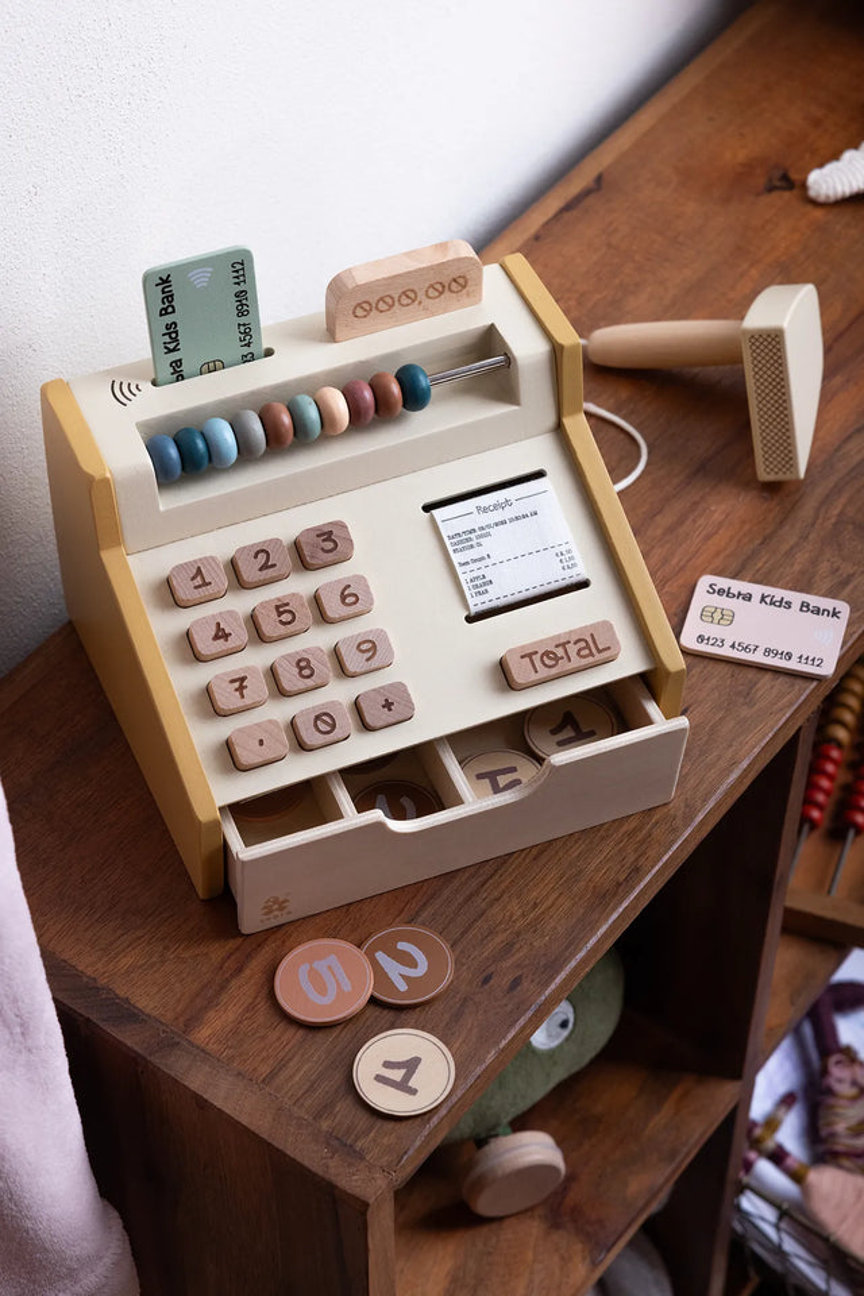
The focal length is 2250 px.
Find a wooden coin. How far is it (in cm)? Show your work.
Pixel: (404, 1072)
Edges: (354, 1075), (455, 1069)
Size in pixels = √((455 − 354)² + (1075 − 1069)²) = 101 px
Actual size ≈ 3.8 cm
Depth = focal length × actual size ÷ size in pixels = 2250 × 3.8 ÷ 101 = 84.7 cm
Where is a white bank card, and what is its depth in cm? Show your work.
Pixel: (764, 625)
Edges: (687, 613), (841, 639)
Size in pixels = √((841 − 687)² + (639 − 613)²) = 156 px
Actual size ≈ 6.8 cm
Depth = focal length × actual size ÷ size in pixels = 2250 × 6.8 ÷ 156 = 98.1 cm
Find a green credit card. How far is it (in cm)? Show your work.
Pixel: (203, 315)
Edges: (159, 386), (238, 247)
Size in pixels = √((238 − 159)² + (386 − 247)²) = 160 px
Actual size ≈ 6.2 cm
Depth = focal length × actual size ÷ size in pixels = 2250 × 6.2 ÷ 160 = 87.2 cm
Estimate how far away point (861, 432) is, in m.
1.06
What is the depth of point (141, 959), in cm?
87.0
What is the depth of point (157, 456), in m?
0.87
